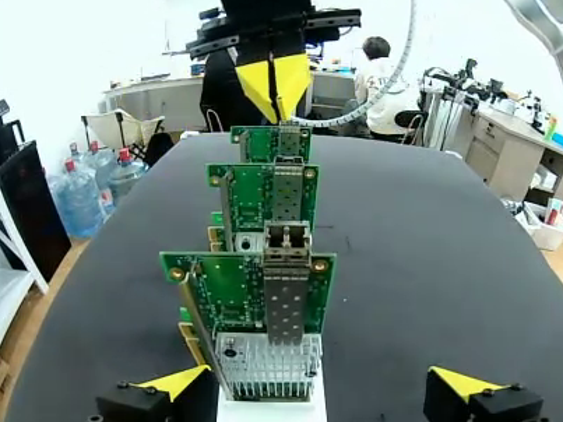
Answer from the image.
**depth of the point at 164,38**
~266.7 centimeters.

**Give an estimate of the distance between the point at 505,76 and the point at 401,373.**
~348.8 centimeters.

**Report the depth value at the point at 505,76.**
~226.6 centimeters.

**If I'm looking through this camera, how far away is the point at 88,105?**
~202.9 centimeters.

**Check which of the point at 275,412 and the point at 446,295 is farther from the camera.**
The point at 446,295.

**the depth at the point at 401,373?**
~20.0 centimeters.

